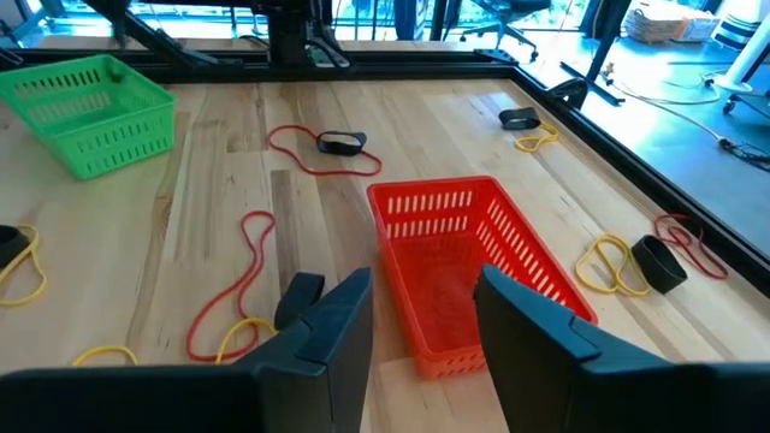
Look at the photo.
[request] how far ahead along the gripper direction is the red basket located at column 452, row 226
[reply] ~22.9 cm.
[request] sideways move needed to align with the green basket located at column 89, row 138?
[reply] Left: 27.8 cm.
[request] Does the TCP fall short of the green basket located at column 89, row 138 after 17 cm along its heading? Reply YES or NO.
[reply] YES.
[request] So is the red basket located at column 452, row 226 left of the fingers, or right of them?
[reply] Right.
